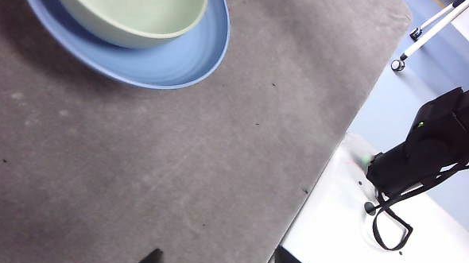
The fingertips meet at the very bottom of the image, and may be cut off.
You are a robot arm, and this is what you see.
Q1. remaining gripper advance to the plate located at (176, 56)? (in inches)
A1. 12.2 in

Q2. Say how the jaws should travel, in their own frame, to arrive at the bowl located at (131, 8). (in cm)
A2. Left by 10.0 cm; up by 10.1 cm; forward by 33.7 cm

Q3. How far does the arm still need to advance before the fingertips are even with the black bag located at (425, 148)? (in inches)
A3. 11.9 in

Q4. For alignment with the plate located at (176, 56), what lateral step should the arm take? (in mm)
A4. Left by 50 mm

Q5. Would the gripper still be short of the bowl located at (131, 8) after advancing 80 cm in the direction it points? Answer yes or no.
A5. No

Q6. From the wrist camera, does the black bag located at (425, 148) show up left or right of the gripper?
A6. Right

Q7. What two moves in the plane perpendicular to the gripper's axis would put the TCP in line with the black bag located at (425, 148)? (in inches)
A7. Right by 9.4 in; down by 2.0 in

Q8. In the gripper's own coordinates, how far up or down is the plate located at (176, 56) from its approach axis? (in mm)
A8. Up by 51 mm

